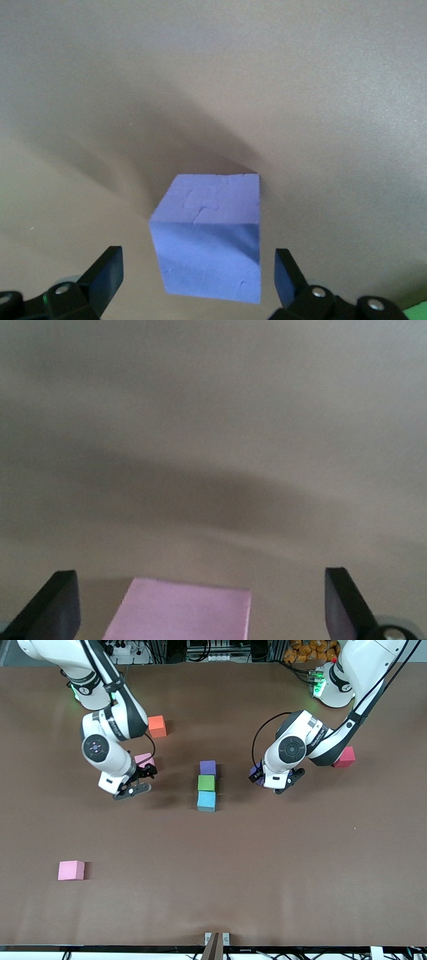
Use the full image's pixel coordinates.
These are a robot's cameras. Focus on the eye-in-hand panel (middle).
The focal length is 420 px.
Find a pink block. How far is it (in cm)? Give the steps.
Location: (172, 632)
Endpoints: (107, 629), (248, 629)
Size in pixels = 248 - 107 = 141 px
Real size ~ 6.5 cm
Distance from the camera = focal length * real size / size in pixels = 420 * 6.5 / 141 = 19.4 cm
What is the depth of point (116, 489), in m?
0.210
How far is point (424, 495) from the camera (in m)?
0.194
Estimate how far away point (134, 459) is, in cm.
20.5
